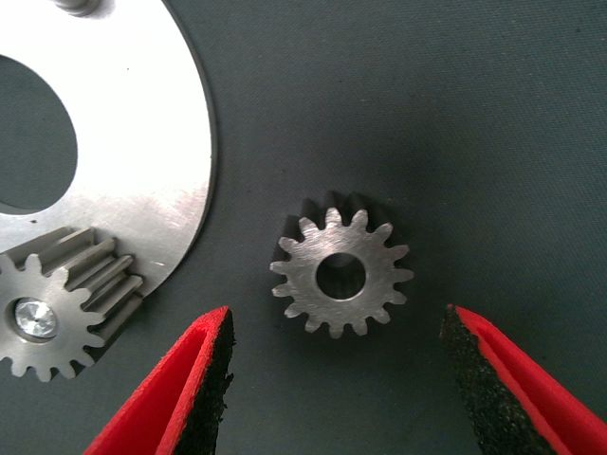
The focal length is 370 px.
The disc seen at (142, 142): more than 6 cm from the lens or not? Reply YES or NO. YES
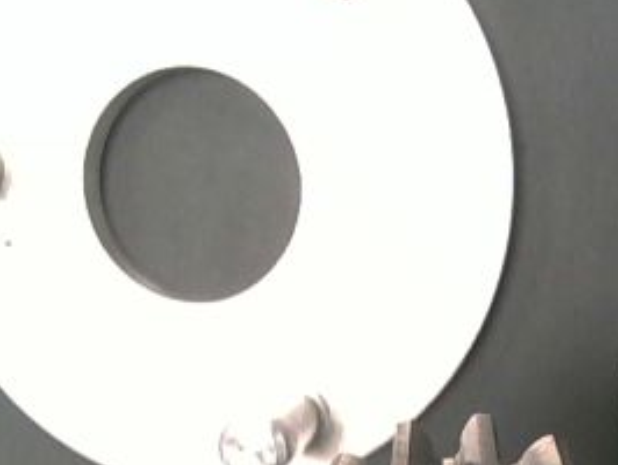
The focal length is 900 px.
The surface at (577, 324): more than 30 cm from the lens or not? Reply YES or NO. NO
